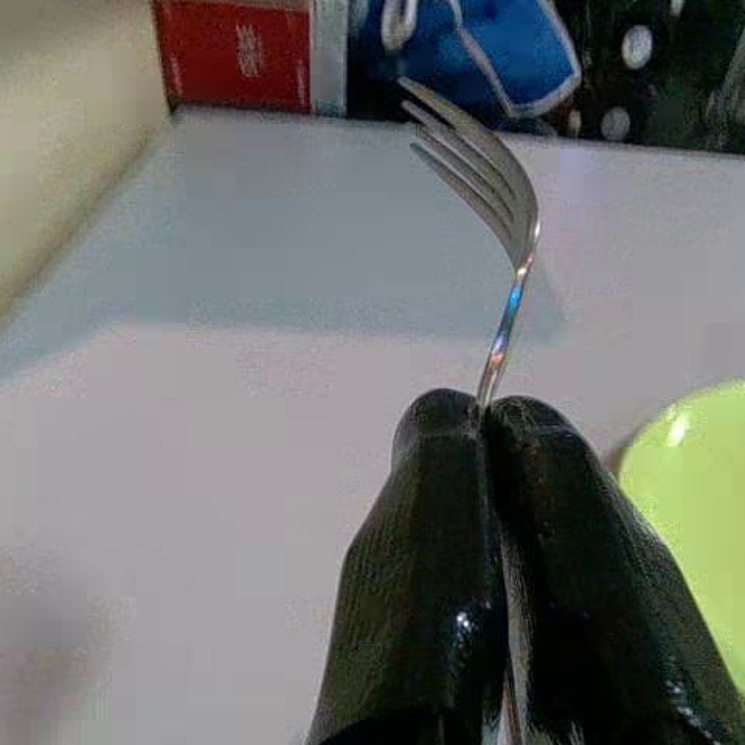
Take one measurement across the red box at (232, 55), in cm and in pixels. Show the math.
Actual size ≈ 14.2 cm
Opposite edges: (163, 55), (309, 55)
Apparent size = 309 - 163 = 146 px
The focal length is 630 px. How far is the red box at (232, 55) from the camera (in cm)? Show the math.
Distance from the camera = focal length * actual size / apparent size = 630 * 14.2 / 146 = 61.3 cm
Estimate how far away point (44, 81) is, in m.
0.408
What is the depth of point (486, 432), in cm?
8.9
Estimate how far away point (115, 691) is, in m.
0.173
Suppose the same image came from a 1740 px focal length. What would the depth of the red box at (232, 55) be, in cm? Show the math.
Distance from the camera = focal length * actual size / apparent size = 1740 * 14.2 / 146 = 169.2 cm
